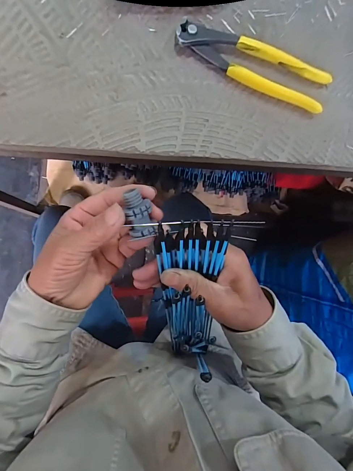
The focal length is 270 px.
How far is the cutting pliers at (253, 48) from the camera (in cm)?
28.4
